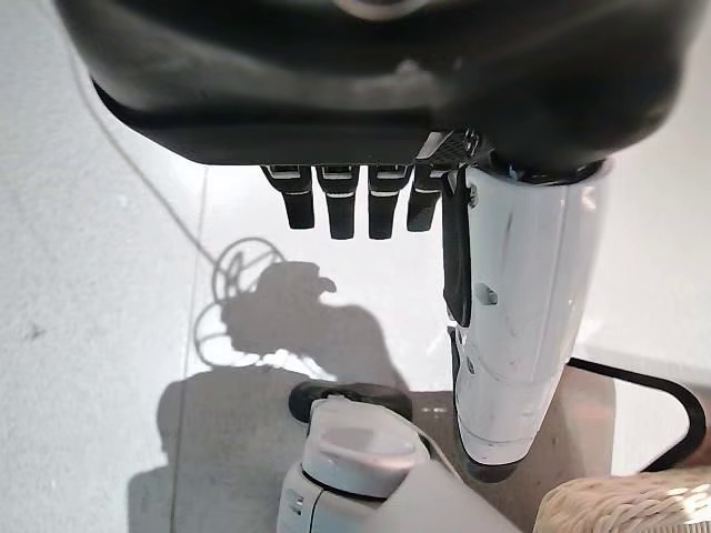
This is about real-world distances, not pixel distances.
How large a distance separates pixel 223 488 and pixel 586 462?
1.789 feet

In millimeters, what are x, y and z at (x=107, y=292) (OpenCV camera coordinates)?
(-343, 43, 479)

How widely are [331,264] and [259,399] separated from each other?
21.3 cm

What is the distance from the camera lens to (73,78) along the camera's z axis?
51.4cm

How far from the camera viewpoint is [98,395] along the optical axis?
0.460 m

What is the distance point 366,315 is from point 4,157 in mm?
542

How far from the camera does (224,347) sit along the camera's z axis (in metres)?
0.496

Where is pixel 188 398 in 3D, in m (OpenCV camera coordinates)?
(-0.235, 0.183, 0.478)

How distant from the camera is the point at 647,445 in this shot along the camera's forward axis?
59.7 cm

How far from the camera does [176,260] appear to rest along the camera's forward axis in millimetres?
500

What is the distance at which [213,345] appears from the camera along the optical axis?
49.3 centimetres

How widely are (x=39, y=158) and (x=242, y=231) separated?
28.6 cm

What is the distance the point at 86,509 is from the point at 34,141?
485 millimetres

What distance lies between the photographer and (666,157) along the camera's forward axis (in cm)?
65.2

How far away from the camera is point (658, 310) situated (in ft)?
1.978

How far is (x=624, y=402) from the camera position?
0.602 m

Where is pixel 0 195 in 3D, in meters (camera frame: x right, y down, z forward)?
(-0.486, -0.086, 0.476)

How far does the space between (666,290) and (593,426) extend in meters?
0.262
